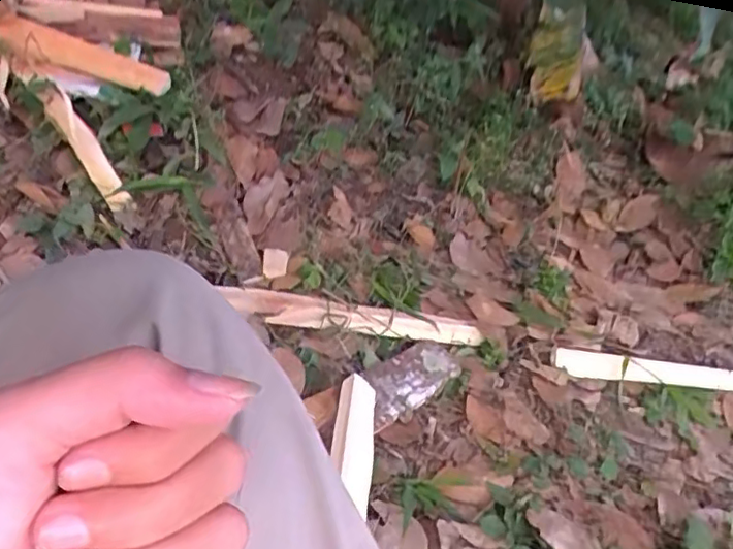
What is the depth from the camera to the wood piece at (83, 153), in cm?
103.8
